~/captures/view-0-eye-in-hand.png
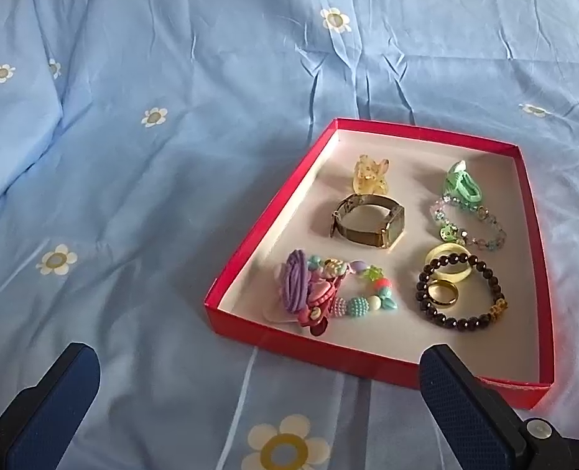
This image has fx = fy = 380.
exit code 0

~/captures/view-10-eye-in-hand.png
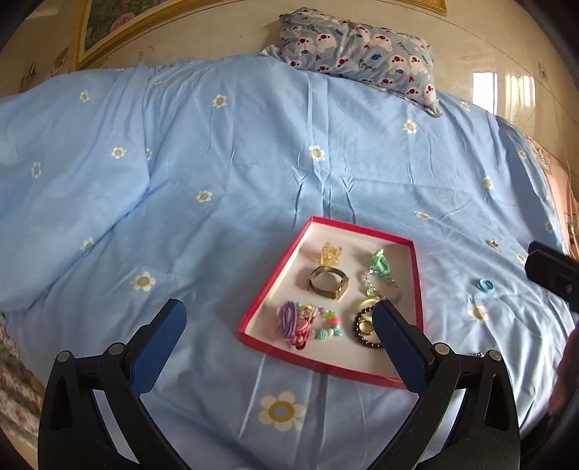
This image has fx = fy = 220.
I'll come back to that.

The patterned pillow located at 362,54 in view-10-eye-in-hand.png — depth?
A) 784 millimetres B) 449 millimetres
B

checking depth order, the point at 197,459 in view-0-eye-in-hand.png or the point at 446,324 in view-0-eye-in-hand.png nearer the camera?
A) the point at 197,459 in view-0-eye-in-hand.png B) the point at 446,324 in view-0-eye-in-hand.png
A

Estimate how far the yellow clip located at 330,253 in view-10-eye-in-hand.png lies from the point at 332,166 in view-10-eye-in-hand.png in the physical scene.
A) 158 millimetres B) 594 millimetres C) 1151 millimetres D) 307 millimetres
D

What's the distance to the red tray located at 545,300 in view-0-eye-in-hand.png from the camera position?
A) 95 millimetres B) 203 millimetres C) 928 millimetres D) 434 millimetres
B

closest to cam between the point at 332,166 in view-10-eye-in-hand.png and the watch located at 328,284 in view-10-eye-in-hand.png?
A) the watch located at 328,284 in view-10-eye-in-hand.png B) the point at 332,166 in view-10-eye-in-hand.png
A

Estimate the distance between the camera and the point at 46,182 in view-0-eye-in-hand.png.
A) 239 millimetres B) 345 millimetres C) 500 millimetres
C

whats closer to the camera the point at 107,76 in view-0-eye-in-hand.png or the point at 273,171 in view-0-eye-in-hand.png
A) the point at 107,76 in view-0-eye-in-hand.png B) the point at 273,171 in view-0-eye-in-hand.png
B

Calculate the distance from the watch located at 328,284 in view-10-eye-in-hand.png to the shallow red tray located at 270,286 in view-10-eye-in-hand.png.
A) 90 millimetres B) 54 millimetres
A

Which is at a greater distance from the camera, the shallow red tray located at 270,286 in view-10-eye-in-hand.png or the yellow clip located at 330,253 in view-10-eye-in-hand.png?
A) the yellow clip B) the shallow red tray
A

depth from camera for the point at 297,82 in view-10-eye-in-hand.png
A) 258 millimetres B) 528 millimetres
B

